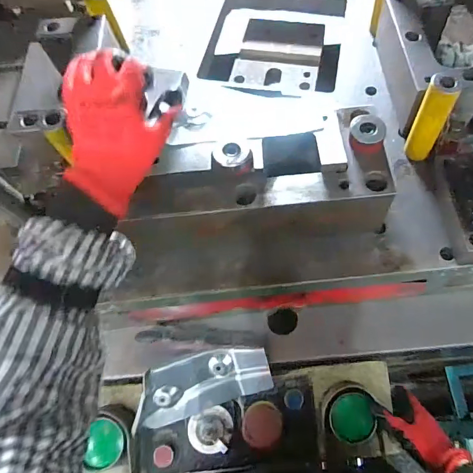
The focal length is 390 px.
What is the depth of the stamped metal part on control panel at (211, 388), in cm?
58.5
